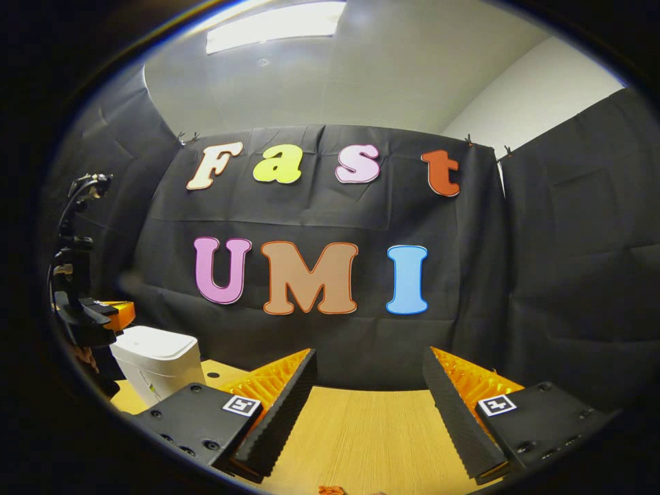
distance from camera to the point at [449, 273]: 739 mm.
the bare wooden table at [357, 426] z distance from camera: 413 mm.
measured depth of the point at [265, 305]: 806 mm.
